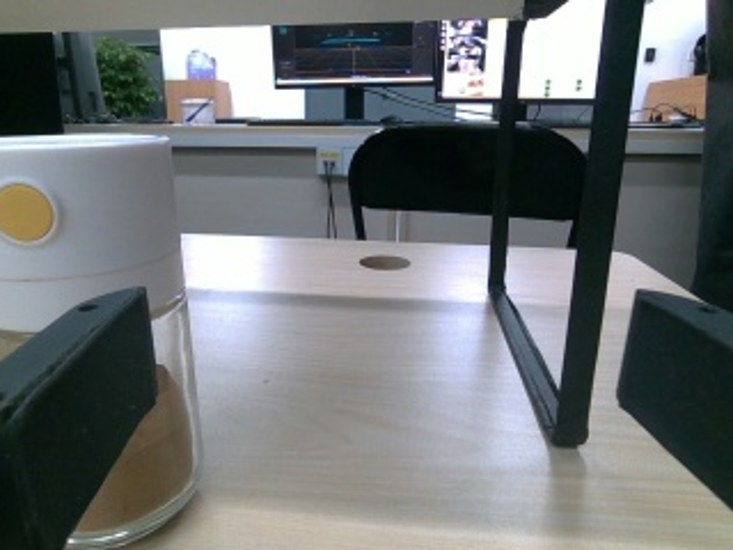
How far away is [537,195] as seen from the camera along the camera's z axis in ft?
2.983

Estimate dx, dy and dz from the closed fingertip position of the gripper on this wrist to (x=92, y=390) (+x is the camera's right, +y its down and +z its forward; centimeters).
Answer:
(-4.0, 1.0, -4.6)

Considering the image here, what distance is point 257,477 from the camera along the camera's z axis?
195 mm

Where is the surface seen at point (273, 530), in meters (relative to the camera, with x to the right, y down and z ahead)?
(-0.032, 0.089, 0.171)

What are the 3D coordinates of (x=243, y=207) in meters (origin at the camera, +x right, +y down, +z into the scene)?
(-0.406, -0.223, 1.620)

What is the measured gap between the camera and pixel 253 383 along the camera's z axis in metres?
0.264

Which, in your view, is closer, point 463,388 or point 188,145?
point 463,388

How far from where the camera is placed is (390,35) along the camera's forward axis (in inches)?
69.18

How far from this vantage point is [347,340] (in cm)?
31.8

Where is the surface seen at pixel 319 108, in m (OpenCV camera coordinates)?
(-0.416, -1.453, 4.325)

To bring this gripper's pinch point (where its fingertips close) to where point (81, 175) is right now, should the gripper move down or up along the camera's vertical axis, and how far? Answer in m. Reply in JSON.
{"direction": "up", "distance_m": 0.031}

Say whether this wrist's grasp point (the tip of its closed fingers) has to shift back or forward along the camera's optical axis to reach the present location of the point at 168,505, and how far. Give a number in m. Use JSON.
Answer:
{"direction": "forward", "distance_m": 0.053}

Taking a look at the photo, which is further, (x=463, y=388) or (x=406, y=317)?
(x=406, y=317)

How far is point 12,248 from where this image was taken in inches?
4.70

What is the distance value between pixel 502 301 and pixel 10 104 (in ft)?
4.766

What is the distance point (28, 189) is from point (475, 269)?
396mm

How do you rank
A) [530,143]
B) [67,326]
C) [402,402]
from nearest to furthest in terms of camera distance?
[67,326] < [402,402] < [530,143]

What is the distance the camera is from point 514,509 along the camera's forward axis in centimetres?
18.4

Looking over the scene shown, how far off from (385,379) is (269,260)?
0.822 ft

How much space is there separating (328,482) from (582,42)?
1.817 metres

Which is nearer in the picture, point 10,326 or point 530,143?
point 10,326

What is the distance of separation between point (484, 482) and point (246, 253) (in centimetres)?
37.1

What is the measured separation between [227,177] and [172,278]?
1.532 meters

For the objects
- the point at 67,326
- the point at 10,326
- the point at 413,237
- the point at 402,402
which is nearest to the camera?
the point at 67,326

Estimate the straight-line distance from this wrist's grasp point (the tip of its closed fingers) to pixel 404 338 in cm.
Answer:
21.4

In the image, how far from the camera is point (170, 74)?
4466 millimetres

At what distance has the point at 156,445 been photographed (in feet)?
0.512
